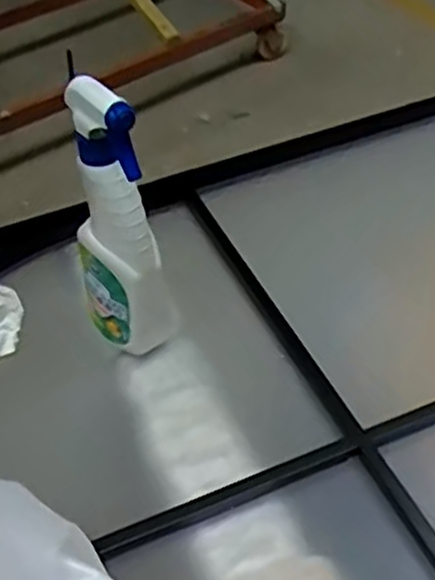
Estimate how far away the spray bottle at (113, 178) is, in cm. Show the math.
Opposite edges: (69, 49), (133, 355)
Real size ≈ 25.9 cm
Apparent size = √((133 - 69)² + (355 - 49)²) = 313 px
Focal length ≈ 740 px
Distance = focal length × real size / apparent size = 740 × 25.9 / 313 = 61.2 cm
